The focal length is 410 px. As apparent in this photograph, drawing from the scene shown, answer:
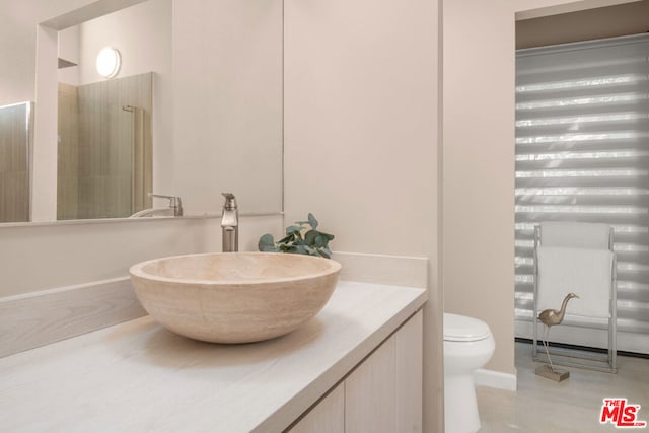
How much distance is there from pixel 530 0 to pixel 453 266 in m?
1.52

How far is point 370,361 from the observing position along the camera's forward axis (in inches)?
31.2

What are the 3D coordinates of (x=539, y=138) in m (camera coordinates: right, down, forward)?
(1.49, -0.54, 2.85)

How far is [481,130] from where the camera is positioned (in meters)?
2.33

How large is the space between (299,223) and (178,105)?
1.58ft

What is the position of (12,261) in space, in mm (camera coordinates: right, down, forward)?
(-529, 76, 696)

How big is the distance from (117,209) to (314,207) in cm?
63

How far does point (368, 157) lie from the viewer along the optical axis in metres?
1.27

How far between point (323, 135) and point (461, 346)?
1.05 metres

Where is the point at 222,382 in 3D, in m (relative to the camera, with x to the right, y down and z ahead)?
(-0.14, 0.23, 0.56)

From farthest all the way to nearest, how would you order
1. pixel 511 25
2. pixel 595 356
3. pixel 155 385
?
pixel 595 356, pixel 511 25, pixel 155 385

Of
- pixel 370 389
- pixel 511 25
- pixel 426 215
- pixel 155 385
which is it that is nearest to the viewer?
pixel 155 385

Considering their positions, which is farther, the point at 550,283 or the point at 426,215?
the point at 550,283

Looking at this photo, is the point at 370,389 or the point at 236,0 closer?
the point at 370,389

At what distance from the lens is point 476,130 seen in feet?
7.70

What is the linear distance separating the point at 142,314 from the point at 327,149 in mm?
736

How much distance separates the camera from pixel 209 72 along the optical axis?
1.16 meters

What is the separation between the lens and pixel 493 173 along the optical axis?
232 centimetres

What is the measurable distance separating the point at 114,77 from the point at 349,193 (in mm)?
715

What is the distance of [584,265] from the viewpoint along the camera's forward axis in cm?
243

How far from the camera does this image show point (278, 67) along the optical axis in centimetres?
138

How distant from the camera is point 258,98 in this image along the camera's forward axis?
132 centimetres

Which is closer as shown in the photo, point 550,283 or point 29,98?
point 29,98
